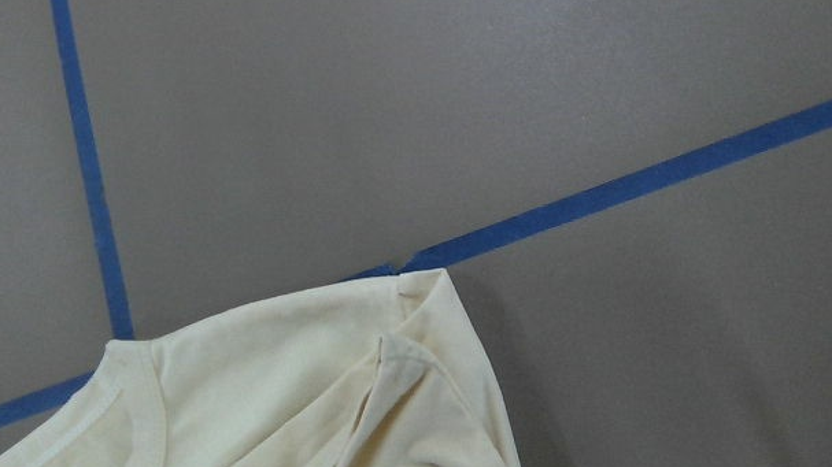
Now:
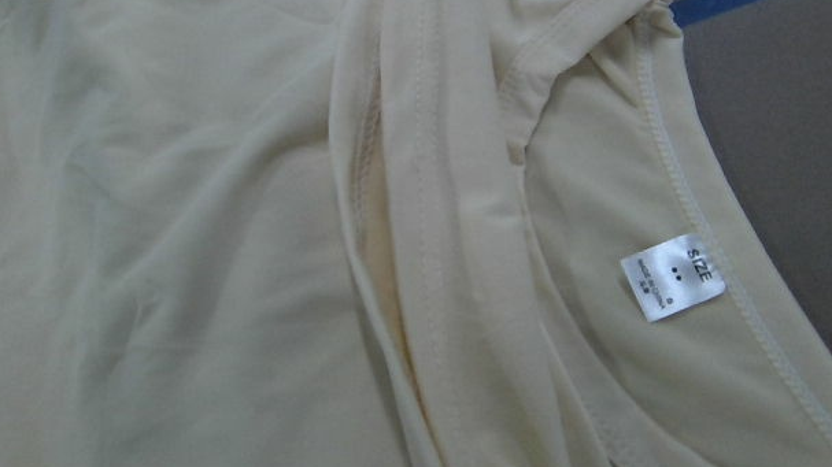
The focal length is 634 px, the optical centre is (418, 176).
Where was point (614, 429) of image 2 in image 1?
out of view
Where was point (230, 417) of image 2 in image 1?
out of view
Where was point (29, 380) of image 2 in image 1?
out of view
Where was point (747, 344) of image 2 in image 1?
out of view
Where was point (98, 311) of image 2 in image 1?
out of view
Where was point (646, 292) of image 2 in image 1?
out of view
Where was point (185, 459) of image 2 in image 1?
out of view
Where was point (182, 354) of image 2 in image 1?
out of view
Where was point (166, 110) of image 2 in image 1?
out of view
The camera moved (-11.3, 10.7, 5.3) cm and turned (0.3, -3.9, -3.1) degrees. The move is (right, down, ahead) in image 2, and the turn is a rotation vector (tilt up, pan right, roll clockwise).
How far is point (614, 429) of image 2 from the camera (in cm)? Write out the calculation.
In image 1: out of view, so can't triangulate
Estimated depth ≈ 18.8 cm
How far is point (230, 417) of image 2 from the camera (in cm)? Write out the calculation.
In image 1: out of view, so can't triangulate
Estimated depth ≈ 22.0 cm
